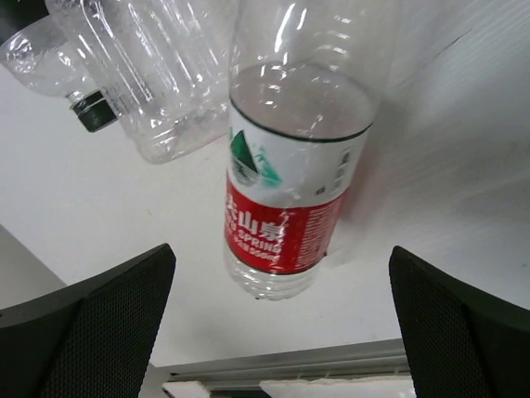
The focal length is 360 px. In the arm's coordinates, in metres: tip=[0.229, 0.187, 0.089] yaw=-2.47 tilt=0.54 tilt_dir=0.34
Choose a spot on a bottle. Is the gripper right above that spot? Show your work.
Bottle: at (314, 46)
Spot straight below the gripper: (309, 220)
Error right in the picture ≈ -0.029 m
Error up in the picture ≈ 0.057 m
Picture right, in the arm's axes = (cos(yaw), sin(yaw)) = (cos(-2.47), sin(-2.47)) = (-0.783, -0.622)
Picture up, in the arm's axes = (-sin(yaw), cos(yaw)) = (0.622, -0.783)
Move = error right × picture right + error up × picture up = -0.029 × (-0.783, -0.622) + 0.057 × (0.622, -0.783) = (0.058, -0.027) m
Target = tip + move = (0.229, 0.187) + (0.058, -0.027) = (0.287, 0.160) m
Distance to move = √(0.058² + (-0.027)²) = 0.064 m
Lined up (within 0.02 m)? 0.064 ≥ 0.02, so no
